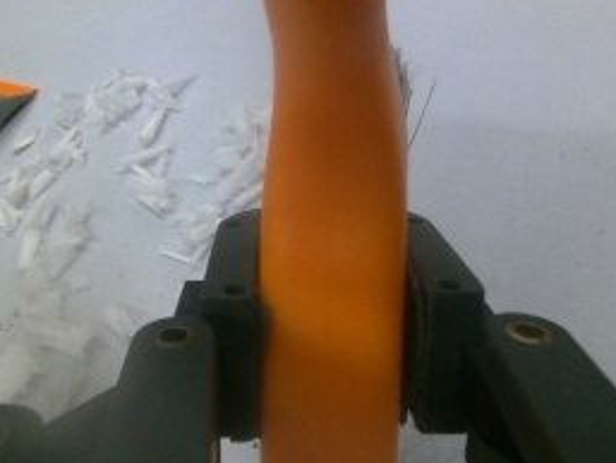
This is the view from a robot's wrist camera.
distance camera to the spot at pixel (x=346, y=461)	8.2 cm.
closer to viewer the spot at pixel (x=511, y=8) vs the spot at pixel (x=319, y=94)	The spot at pixel (x=319, y=94).
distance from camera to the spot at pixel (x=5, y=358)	23.5 cm.
